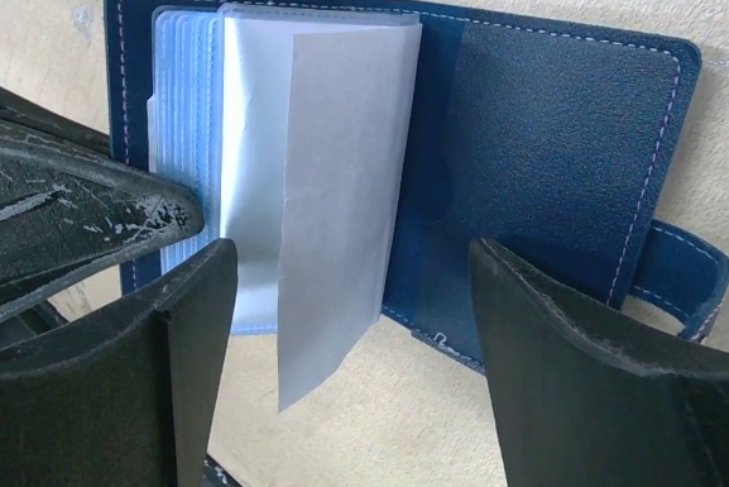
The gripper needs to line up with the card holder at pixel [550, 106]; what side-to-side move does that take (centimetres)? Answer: Should be 4.9 cm to the right.
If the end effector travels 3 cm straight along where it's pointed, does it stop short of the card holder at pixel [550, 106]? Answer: No.
